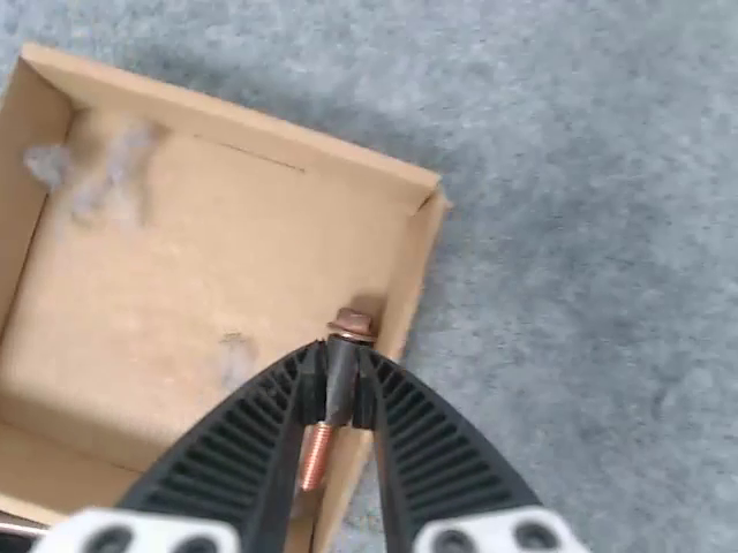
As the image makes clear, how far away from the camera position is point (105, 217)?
235mm

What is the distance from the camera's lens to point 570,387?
0.733 feet

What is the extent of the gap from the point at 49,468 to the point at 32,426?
0.030 metres

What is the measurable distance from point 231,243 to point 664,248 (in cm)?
19.0

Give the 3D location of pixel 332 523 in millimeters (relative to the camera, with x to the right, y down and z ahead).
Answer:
(-17, 88, 187)

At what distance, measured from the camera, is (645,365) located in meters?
0.224

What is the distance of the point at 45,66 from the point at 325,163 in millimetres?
108

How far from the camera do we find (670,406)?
224 millimetres

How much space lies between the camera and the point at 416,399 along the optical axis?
11.1cm

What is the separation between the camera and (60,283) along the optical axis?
232 mm

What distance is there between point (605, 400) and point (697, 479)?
5.2 centimetres

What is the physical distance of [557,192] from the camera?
0.740 feet

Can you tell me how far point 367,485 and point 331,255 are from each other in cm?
10.0

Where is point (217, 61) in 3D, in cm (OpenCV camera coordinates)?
(-7.1, -9.5, 22.9)

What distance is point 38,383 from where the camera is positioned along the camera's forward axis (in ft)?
0.740

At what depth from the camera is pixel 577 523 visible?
0.221 meters

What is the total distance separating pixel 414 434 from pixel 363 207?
0.465 ft

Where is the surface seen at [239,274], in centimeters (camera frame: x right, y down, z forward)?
(-6.2, -0.1, 23.0)
